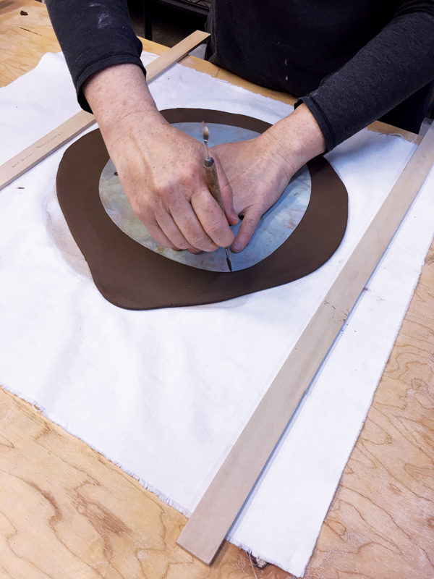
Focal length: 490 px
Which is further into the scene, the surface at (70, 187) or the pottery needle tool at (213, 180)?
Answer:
surface at (70, 187)
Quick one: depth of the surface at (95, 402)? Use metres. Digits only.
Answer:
0.565
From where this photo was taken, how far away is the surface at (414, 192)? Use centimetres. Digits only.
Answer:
76.5
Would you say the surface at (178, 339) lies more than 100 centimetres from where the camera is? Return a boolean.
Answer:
False
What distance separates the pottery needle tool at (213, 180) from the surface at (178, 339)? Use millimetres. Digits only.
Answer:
201
